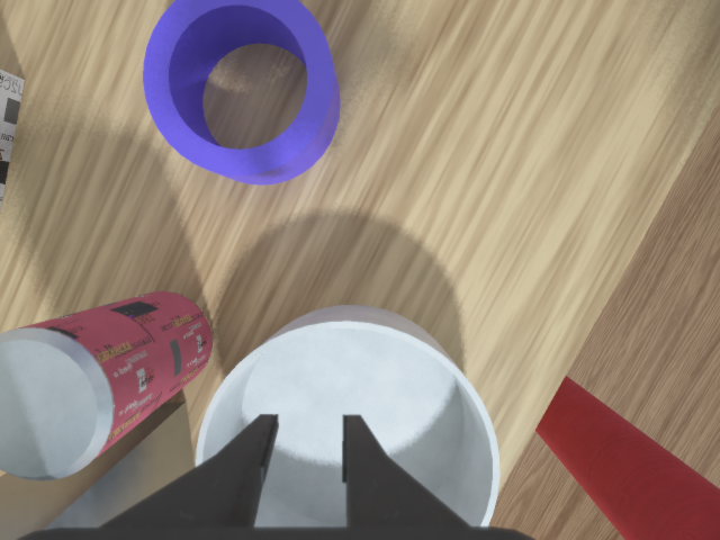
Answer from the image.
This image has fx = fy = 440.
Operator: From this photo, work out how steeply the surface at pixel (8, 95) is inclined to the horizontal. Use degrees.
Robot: 90
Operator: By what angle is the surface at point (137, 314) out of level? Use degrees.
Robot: 90
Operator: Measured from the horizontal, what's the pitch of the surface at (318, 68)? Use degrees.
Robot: 0
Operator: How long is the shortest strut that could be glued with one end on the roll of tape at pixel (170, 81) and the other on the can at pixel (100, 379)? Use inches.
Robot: 3.3
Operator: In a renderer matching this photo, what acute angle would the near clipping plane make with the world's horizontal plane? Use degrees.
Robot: 5
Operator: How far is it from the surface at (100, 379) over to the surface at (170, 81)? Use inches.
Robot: 6.3
